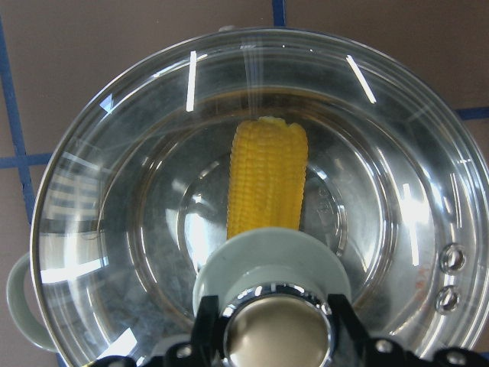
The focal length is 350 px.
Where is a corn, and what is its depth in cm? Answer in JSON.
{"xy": [267, 177], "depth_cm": 21.9}
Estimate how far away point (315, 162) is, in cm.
27.3
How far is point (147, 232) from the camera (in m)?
0.25
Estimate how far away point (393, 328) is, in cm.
23.2
